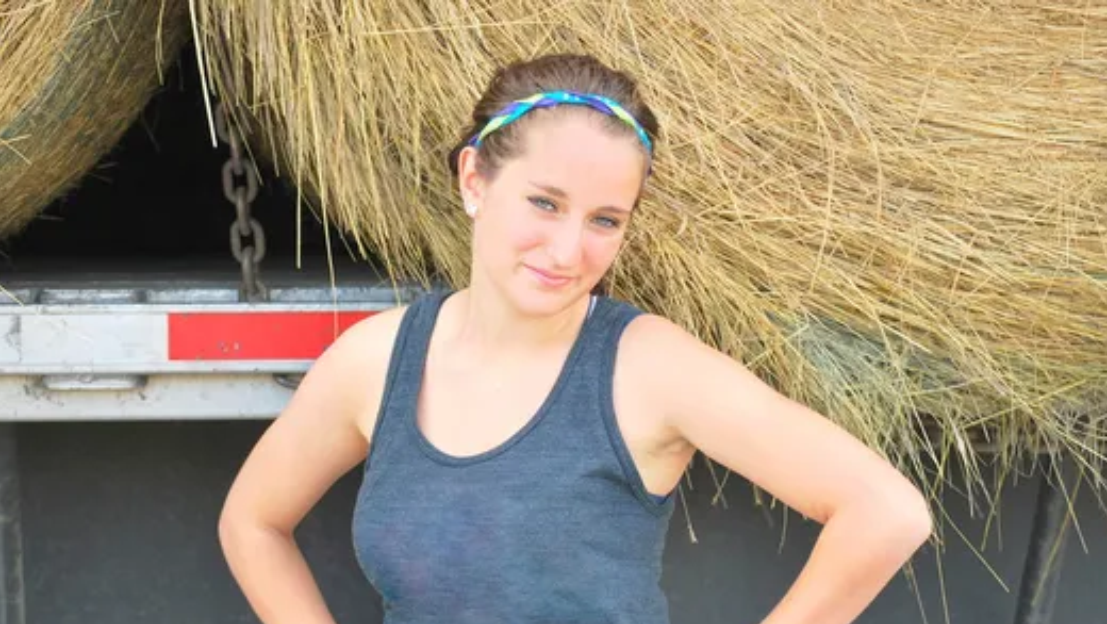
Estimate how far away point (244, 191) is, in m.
3.100
